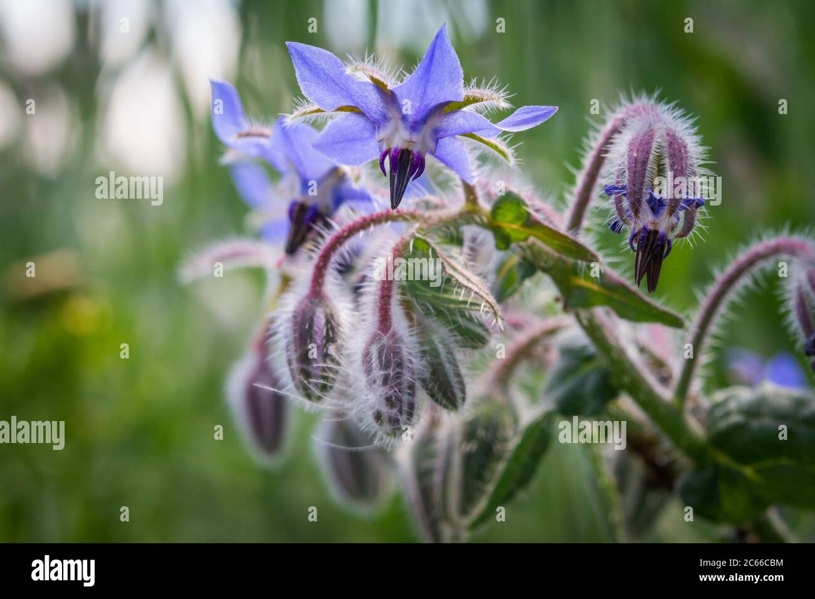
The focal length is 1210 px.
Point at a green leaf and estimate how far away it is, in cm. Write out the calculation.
Pixel: (599, 289)
Opposite edges: (526, 256), (682, 326)
Apparent size = √((682 - 526)² + (326 - 256)²) = 171 px
Real size ≈ 1.7 cm
Distance from the camera = focal length × real size / apparent size = 1210 × 1.7 / 171 = 12.0 cm
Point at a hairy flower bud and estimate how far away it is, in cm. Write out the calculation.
Pixel: (654, 181)
Opposite edges: (651, 292), (654, 101)
Apparent size = √((654 - 651)² + (292 - 101)²) = 191 px
Real size ≈ 1.8 cm
Distance from the camera = focal length × real size / apparent size = 1210 × 1.8 / 191 = 11.4 cm
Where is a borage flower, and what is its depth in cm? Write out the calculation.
Pixel: (404, 113)
Opposite edges: (306, 96), (553, 113)
Apparent size = √((553 - 306)² + (113 - 96)²) = 248 px
Real size ≈ 2.4 cm
Distance from the camera = focal length × real size / apparent size = 1210 × 2.4 / 248 = 11.7 cm
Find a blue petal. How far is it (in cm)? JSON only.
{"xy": [432, 79], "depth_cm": 11.2}
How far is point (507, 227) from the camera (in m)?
0.121
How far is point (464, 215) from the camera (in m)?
0.125
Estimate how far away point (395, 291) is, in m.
0.123
